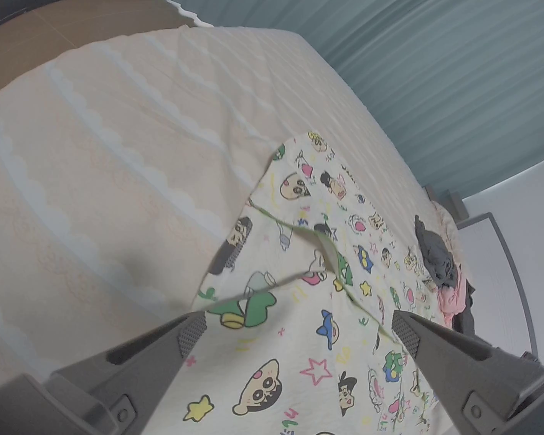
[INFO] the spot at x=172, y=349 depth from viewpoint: 7.0 cm.
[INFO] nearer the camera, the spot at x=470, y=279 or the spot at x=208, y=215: The spot at x=208, y=215.
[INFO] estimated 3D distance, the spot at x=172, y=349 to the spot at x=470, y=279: 170.8 cm.
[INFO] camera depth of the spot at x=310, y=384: 13.4 cm.
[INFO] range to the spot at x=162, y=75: 19.9 cm.
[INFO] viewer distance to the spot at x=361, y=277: 25.9 cm.
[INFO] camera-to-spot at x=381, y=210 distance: 43.2 cm.
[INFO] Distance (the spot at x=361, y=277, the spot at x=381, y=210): 24.3 cm.
